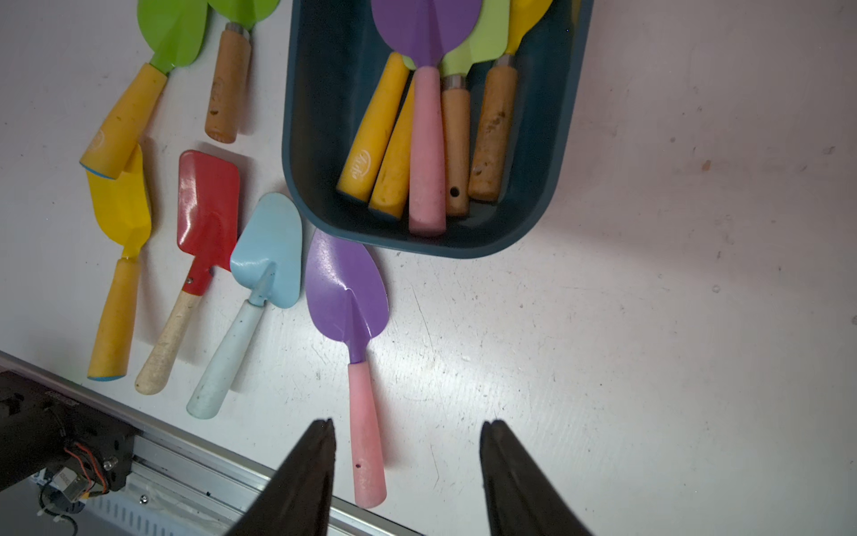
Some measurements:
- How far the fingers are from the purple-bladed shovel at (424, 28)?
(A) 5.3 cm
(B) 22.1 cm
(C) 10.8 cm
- B
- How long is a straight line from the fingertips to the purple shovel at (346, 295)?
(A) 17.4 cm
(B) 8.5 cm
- A
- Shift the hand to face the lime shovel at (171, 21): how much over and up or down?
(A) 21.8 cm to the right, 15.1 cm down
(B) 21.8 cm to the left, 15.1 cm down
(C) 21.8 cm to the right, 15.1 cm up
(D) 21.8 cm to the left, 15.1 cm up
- D
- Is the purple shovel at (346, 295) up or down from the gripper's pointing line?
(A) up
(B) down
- B
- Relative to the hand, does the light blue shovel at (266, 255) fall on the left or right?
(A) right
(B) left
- B
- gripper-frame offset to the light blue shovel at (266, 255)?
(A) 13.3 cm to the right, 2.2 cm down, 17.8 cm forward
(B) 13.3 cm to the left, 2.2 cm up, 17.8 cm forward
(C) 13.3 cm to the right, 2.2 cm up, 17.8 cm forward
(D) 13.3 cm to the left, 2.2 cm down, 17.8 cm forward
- D
